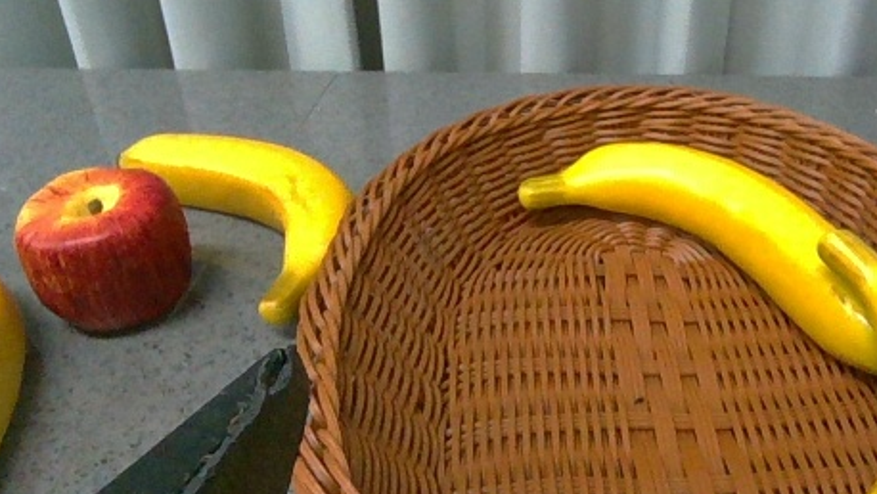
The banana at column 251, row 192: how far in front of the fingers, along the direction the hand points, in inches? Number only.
10.6

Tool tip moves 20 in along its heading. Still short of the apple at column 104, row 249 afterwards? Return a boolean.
False

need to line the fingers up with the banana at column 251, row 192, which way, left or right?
left

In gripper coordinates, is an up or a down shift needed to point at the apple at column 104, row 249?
down

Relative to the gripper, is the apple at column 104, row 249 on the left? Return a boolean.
True

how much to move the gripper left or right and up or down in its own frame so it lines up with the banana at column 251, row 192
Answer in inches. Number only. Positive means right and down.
-6.1, 5.1

